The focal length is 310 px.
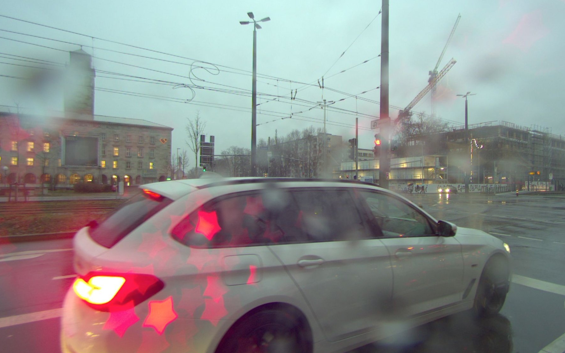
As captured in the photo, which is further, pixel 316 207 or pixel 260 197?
pixel 316 207

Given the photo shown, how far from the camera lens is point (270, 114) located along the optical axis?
77.3 ft

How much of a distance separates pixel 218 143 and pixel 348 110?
13.8 m

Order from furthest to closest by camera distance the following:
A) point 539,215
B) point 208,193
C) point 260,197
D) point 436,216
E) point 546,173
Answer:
point 546,173 > point 539,215 > point 436,216 > point 260,197 > point 208,193

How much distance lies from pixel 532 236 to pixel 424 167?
241 feet

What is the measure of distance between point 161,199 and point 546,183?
78.7m

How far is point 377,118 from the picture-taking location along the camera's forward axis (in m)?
15.2

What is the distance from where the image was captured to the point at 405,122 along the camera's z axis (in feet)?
47.8

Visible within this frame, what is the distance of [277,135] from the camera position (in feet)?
77.9

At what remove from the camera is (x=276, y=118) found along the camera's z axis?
23560 millimetres

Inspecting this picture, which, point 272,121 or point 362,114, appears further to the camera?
point 272,121

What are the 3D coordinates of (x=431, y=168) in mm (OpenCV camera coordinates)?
(36841, -1789, 77855)

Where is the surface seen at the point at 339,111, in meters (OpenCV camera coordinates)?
(2.80, -3.12, 15.61)

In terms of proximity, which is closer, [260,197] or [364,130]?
[260,197]

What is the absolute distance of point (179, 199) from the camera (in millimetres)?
1962

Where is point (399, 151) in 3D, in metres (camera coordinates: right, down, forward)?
(5.55, -1.16, 14.93)

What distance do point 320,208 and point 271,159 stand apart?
69.7 feet

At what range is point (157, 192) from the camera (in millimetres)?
2022

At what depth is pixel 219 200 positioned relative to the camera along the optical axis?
7.13 ft

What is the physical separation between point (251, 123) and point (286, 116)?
2.68 metres

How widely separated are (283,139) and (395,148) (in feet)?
34.1

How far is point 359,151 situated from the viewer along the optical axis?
1571 cm

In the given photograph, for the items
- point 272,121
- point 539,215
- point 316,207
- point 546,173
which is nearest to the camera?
point 316,207
